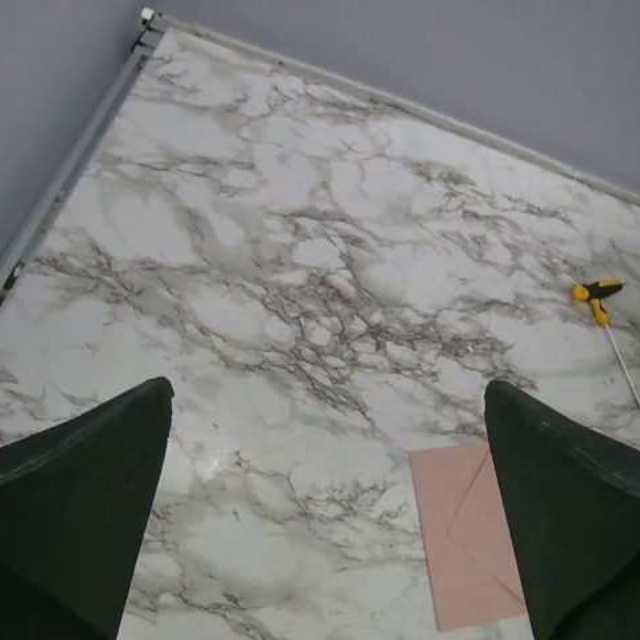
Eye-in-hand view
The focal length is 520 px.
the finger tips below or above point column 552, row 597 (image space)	above
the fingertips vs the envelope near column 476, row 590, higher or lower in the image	higher
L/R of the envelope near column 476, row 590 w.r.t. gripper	right
